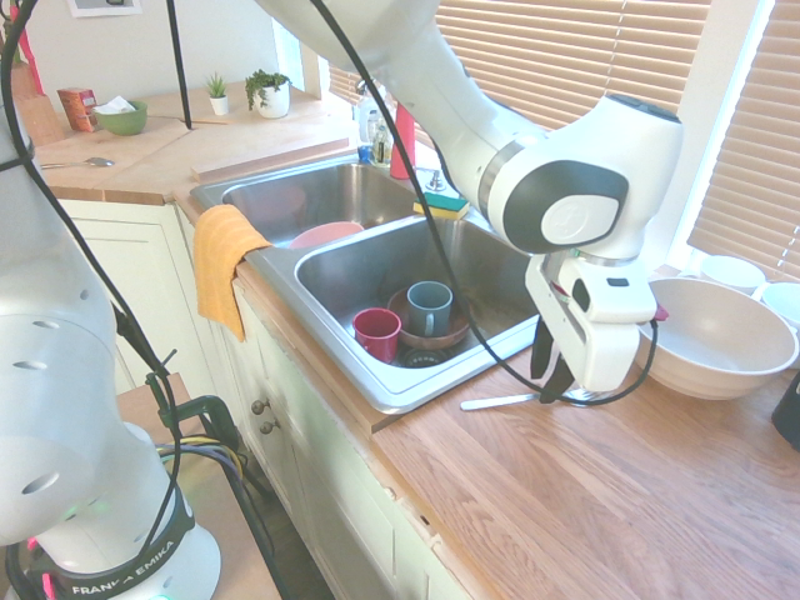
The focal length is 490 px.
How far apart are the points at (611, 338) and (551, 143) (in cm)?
18.5
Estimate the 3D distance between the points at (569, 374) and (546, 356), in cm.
7.3
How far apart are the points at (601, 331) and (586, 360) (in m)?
0.036
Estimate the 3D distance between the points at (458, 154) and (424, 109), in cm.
5.5
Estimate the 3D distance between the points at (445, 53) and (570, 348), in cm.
30.6
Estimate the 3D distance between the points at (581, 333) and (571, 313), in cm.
2.9
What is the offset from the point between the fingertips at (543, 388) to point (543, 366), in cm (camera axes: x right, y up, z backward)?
0.3, 2.5, -1.1
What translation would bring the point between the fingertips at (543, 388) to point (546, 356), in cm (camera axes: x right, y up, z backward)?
0.5, 3.9, -0.1
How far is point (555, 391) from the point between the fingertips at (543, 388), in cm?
4.7
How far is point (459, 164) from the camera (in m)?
0.465
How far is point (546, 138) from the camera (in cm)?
40.2
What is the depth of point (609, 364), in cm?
46.0
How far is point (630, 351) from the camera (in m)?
0.457
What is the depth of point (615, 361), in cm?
45.9
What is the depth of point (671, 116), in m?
0.392
